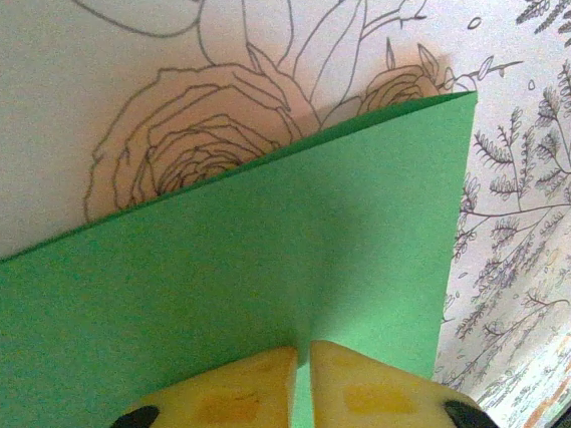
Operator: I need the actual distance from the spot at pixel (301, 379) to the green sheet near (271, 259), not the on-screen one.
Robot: 0.031 m
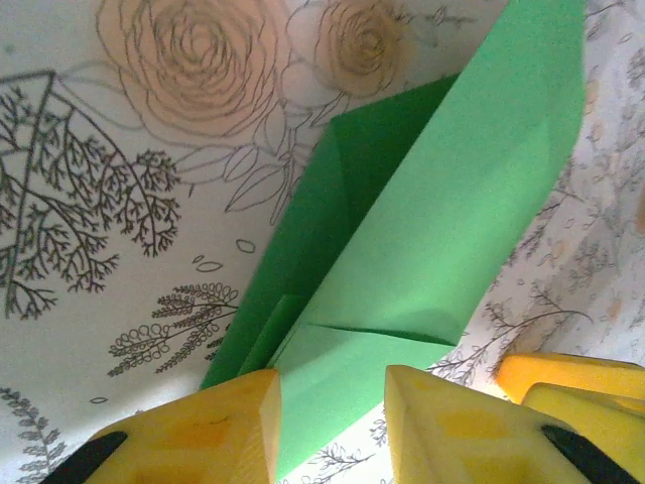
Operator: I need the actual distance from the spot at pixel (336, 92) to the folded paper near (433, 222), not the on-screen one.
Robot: 0.049 m
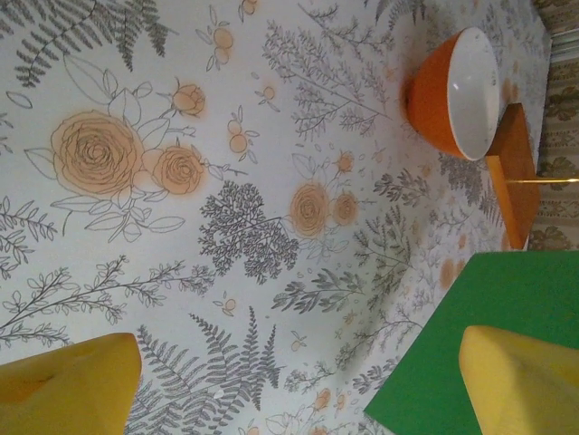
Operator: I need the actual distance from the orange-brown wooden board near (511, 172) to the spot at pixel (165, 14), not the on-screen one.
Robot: 0.525 m
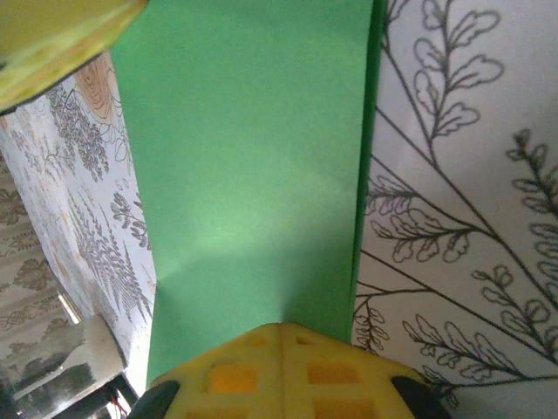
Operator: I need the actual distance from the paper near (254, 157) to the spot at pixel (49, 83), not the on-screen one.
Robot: 0.070 m
